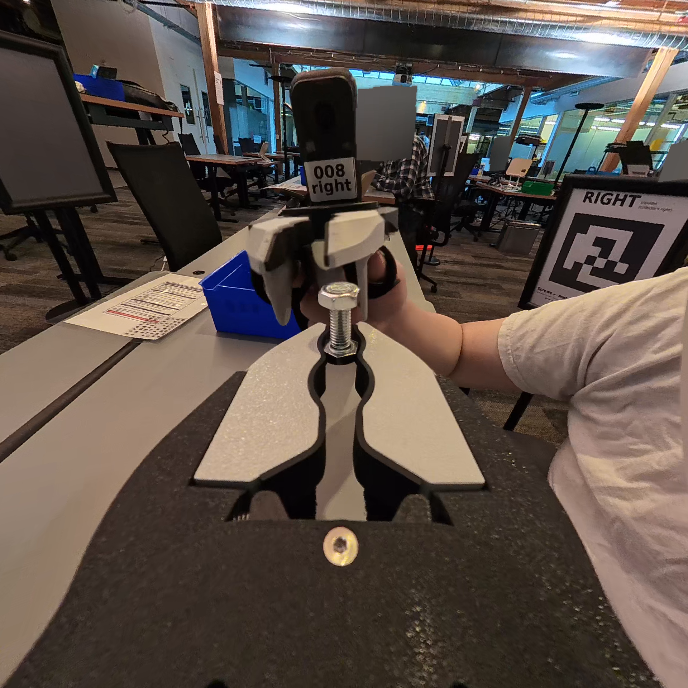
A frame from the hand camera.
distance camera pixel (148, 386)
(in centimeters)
42.9 centimeters
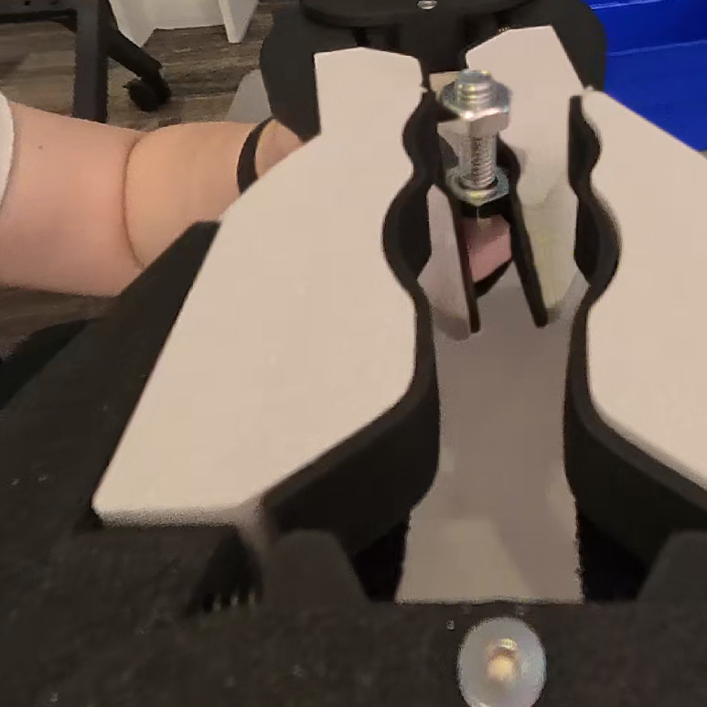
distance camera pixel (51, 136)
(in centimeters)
42.5 centimeters
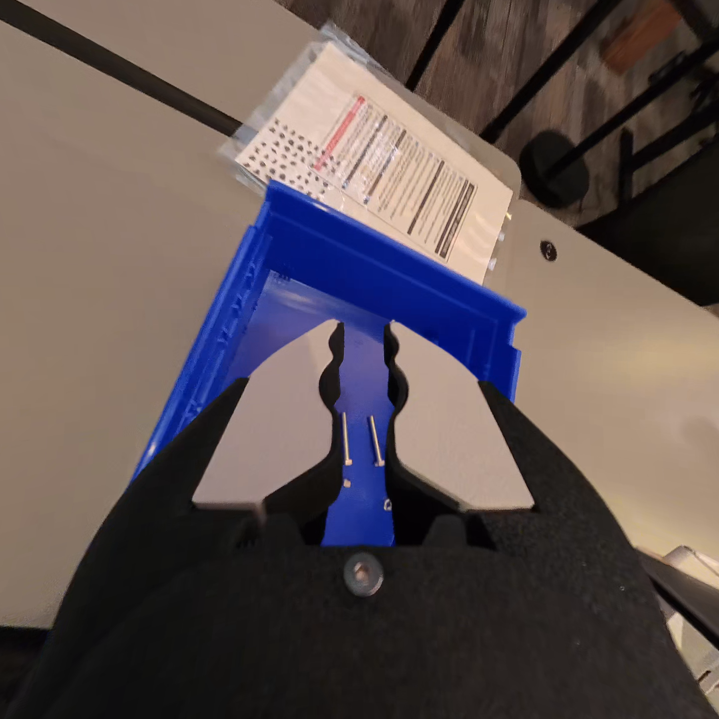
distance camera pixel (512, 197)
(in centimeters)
41.8 centimeters
